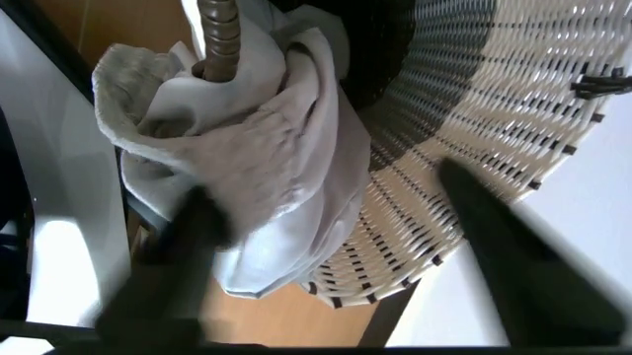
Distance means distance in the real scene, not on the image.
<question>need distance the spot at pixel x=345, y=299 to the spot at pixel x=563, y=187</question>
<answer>62.7 cm</answer>
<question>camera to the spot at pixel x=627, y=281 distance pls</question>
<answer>54.5 cm</answer>
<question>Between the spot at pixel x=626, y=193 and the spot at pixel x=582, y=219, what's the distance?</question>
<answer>8.2 cm</answer>
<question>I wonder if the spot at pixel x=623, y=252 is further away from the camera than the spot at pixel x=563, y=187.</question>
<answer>No</answer>
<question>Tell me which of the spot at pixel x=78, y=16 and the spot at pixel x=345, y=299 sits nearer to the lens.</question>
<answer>The spot at pixel x=345, y=299</answer>
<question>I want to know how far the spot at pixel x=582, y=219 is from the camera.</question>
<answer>61.4 cm</answer>
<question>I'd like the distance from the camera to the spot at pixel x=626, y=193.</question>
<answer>56.2 cm</answer>
